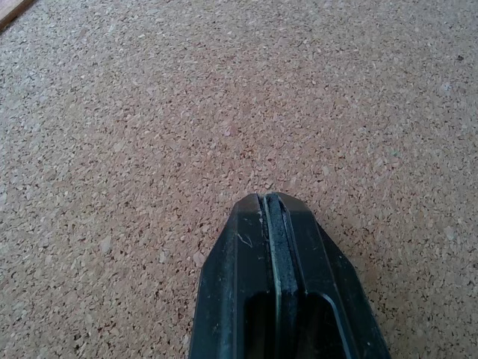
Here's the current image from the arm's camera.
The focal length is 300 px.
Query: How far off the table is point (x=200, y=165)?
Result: About 0.0 cm.
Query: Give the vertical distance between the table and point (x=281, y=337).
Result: About 3.1 cm.
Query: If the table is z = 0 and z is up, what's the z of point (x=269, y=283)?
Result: About 3.8 cm.
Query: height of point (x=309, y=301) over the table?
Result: About 3.8 cm.
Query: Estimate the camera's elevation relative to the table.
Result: About 10.1 cm.
